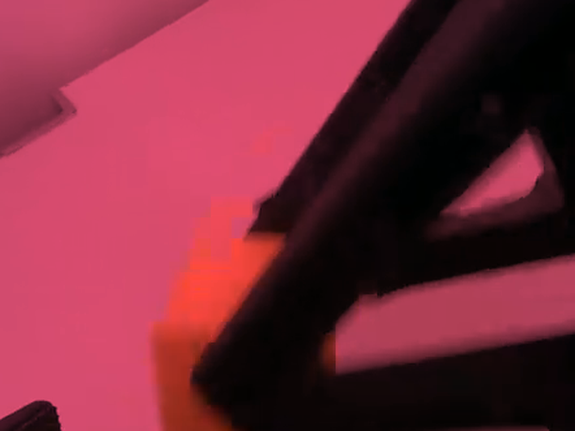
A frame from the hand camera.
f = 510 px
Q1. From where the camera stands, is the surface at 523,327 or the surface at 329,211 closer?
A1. The surface at 329,211 is in front.

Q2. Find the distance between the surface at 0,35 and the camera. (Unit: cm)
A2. About 35.9 cm from the camera.

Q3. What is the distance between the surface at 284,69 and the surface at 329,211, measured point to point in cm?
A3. Straight line: 34.5 cm.

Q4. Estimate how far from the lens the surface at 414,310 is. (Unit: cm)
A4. I'd say 26.9 cm.

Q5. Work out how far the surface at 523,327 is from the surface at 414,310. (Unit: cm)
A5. Straight line: 5.7 cm.

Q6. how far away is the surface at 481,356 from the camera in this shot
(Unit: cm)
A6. Roughly 5.9 cm from the viewpoint.

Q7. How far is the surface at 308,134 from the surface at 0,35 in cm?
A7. Approximately 22.2 cm.

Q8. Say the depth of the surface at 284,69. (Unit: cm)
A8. Its depth is about 38.1 cm.

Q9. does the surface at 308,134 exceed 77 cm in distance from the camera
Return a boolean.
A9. false

